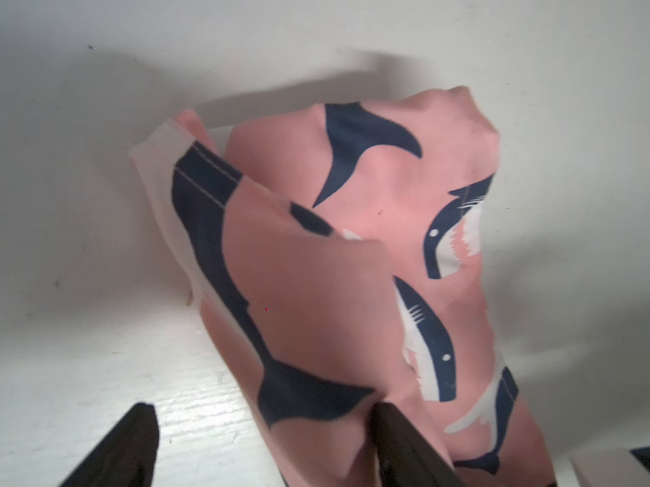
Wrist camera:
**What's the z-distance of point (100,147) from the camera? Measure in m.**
0.110 metres

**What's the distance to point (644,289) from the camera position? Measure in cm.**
30.8 centimetres

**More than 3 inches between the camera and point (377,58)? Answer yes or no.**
yes

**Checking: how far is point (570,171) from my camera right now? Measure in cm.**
25.1 centimetres

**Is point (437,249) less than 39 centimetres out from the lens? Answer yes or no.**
yes

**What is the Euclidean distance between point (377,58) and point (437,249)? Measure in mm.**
96 millimetres

